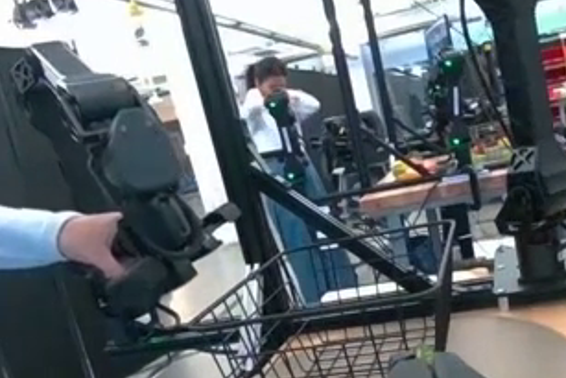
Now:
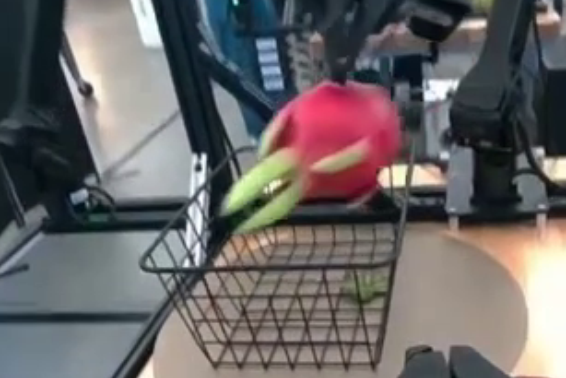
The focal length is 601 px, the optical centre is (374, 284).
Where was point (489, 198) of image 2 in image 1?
[537, 278]
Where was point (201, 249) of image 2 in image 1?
[255, 351]
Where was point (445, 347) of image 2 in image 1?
out of view
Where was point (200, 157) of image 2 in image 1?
[253, 267]
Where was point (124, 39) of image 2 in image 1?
hidden
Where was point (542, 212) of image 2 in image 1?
out of view
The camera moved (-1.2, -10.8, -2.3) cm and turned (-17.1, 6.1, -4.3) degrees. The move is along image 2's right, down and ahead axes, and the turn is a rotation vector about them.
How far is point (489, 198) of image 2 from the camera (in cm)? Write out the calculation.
Same point in image 1: (537, 278)
Lens distortion: small
With the camera's turn undone = (537, 278) rotated by (17.1, -6.1, 4.3) degrees = (482, 105)
Parallax in y = 105 − 198 = -93 px
Pixels from centre = 105 − 284 = -179 px
Depth = (focal length × move down − pixels from centre × move ahead) / parallax = (601 × (-10.8) − (-179) × (-2.3)) / (-93) = (-6490.8 − 411.7) / (-93) = -6902.5 / (-93) = 74.2 cm
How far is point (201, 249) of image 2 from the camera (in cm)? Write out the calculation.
Same point in image 1: (255, 351)
Lens distortion: small
With the camera's turn undone = (255, 351) rotated by (17.1, -6.1, 4.3) degrees = (186, 157)
Parallax in y = 157 − 249 = -92 px
Pixels from centre = 157 − 284 = -127 px
Depth = (focal length × move down − pixels from centre × move ahead) / parallax = (601 × (-10.8) − (-127) × (-2.3)) / (-92) = (-6490.8 − 292.1) / (-92) = -6782.9 / (-92) = 73.7 cm
